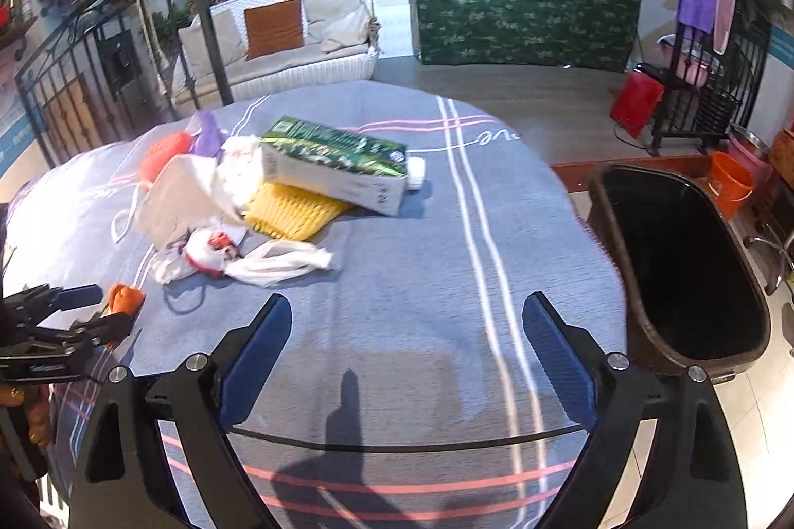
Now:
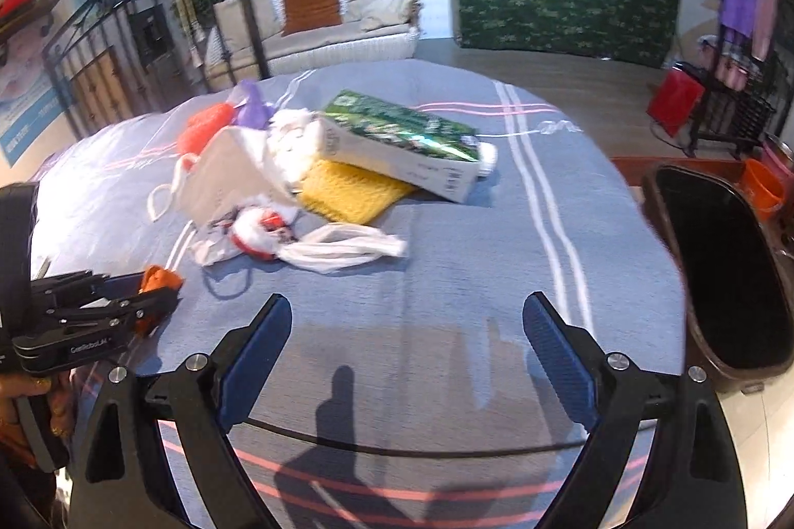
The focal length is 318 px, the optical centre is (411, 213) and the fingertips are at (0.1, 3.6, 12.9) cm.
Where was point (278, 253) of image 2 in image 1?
[225, 270]
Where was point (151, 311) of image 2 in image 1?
[118, 326]
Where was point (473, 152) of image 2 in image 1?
[401, 167]
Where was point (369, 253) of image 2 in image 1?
[303, 266]
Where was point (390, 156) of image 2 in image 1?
[323, 176]
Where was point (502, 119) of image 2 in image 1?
[442, 133]
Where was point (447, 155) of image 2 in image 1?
[374, 172]
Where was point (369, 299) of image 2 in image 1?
[304, 308]
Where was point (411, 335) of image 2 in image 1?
[338, 341]
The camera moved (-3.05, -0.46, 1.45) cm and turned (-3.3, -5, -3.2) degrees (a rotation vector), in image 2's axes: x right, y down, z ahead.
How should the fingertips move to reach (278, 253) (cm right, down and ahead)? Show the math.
In image 1: (225, 270)
Lens distortion: too large to triangulate
Estimated depth ~ 20.3 cm
Right of the camera ~ -9.1 cm
Down from the camera ~ 2.8 cm
Offset = (right, down, depth) - fingertips = (-9.1, 2.8, 20.3) - (0.1, 3.6, 12.9) = (-9.2, -0.8, 7.4) cm
Between the fingers? no
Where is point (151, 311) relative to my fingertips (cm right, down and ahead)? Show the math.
In image 1: (118, 326)
Lens distortion: too large to triangulate
Estimated depth ~ 16.1 cm
Right of the camera ~ -18.5 cm
Down from the camera ~ 7.0 cm
Offset = (right, down, depth) - fingertips = (-18.5, 7.0, 16.1) - (0.1, 3.6, 12.9) = (-18.6, 3.4, 3.2) cm
Between the fingers? no
